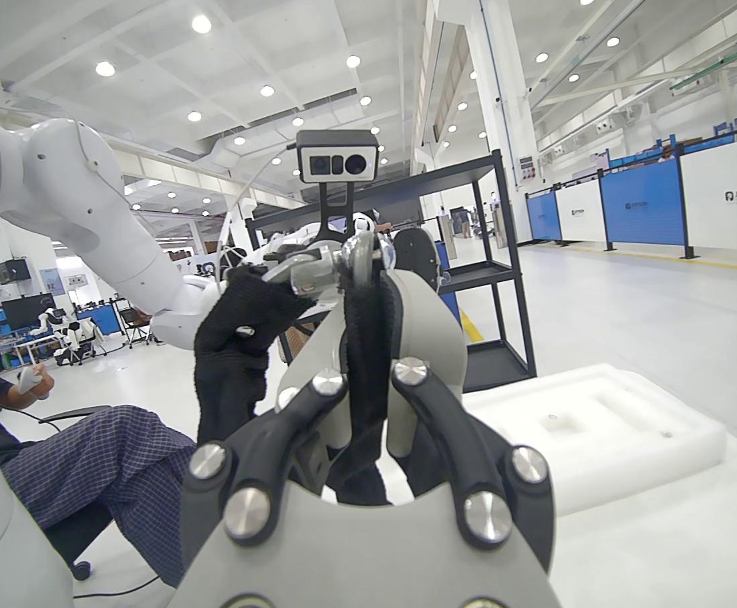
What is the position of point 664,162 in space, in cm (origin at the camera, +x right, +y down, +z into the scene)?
(299.0, -142.9, 296.7)

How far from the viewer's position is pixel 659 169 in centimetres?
304.3

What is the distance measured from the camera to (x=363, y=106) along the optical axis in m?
6.506

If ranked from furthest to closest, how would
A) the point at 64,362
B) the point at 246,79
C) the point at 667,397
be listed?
the point at 246,79 > the point at 64,362 > the point at 667,397

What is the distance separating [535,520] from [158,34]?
591.8 centimetres

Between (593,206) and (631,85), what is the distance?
9.318 feet

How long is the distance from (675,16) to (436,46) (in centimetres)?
357.2

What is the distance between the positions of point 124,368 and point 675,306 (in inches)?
213.16

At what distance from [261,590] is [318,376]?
0.164ft

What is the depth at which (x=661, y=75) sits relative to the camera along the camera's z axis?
4.445 metres

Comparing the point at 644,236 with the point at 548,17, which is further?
the point at 548,17

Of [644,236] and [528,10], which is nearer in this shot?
[644,236]

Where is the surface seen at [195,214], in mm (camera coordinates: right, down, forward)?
(-3602, -1812, 6588)

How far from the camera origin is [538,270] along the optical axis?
13.243 ft

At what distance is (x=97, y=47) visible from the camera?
3826mm

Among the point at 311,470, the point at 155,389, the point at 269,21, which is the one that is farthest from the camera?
the point at 269,21

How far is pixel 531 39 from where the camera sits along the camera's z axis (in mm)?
4854

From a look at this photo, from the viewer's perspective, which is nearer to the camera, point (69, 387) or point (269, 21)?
point (69, 387)

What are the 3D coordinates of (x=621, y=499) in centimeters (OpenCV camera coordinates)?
(27.0, 21.1, 32.3)

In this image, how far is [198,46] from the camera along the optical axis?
427.0 centimetres

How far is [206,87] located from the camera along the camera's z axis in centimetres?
504.1

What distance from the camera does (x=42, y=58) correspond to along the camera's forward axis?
3.686m

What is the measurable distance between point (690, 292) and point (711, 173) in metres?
1.274
